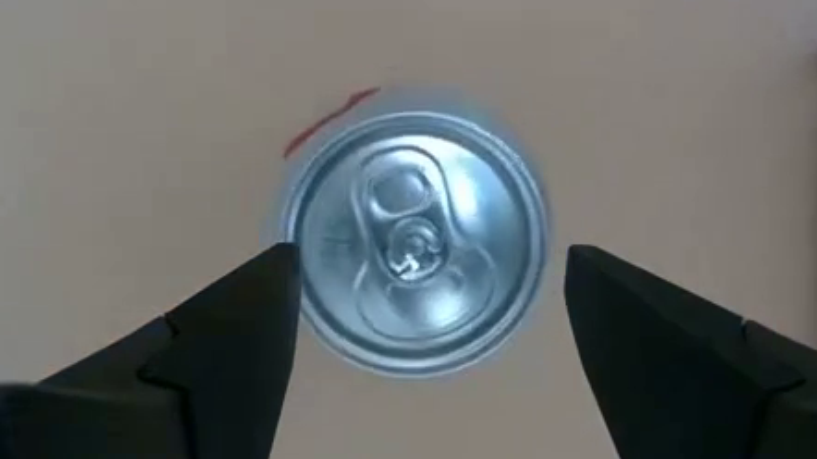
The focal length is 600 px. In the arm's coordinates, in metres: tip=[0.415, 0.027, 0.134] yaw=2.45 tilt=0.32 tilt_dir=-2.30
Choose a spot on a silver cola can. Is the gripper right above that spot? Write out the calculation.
Silver cola can: at (416, 243)
Going straight down, the gripper lands at: (432, 257)
Error right in the picture ≈ -0.003 m
Error up in the picture ≈ 0.003 m
Picture right, in the arm's axes = (cos(yaw), sin(yaw)) = (cos(2.45), sin(2.45)) = (-0.770, 0.638)
Picture up, in the arm's axes = (-sin(yaw), cos(yaw)) = (-0.638, -0.770)
Move = error right × picture right + error up × picture up = -0.003 × (-0.770, 0.638) + 0.003 × (-0.638, -0.770) = (0.000, -0.004) m
Goal = tip + move = (0.415, 0.027) + (0.000, -0.004) = (0.415, 0.023) m
Length of the move = √(0.000² + (-0.004)²) = 0.004 m
Lined up (within 0.02 m)? 0.004 < 0.02, so yes
